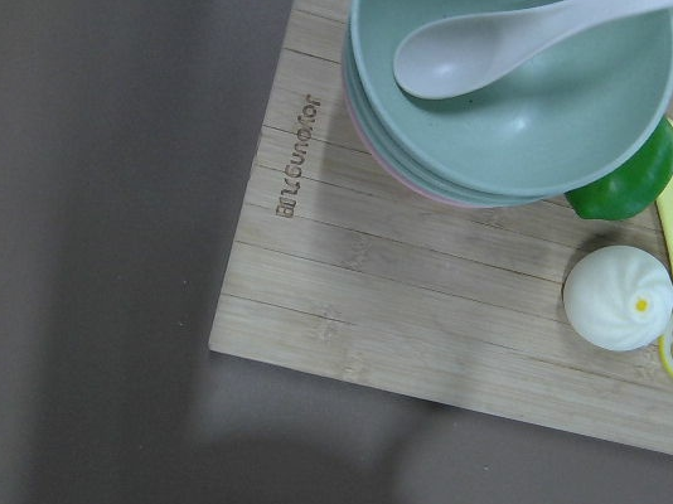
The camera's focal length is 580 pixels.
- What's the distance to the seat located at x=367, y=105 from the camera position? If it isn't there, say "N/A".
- N/A
- How far does the camera sit from the surface at x=82, y=388?
- 348 mm.
- Point to the wooden board, then give the depth in millimetres. If it isn't there, say "N/A".
- x=453, y=304, 339 mm
- depth of the surface at x=358, y=329
- 337 mm.
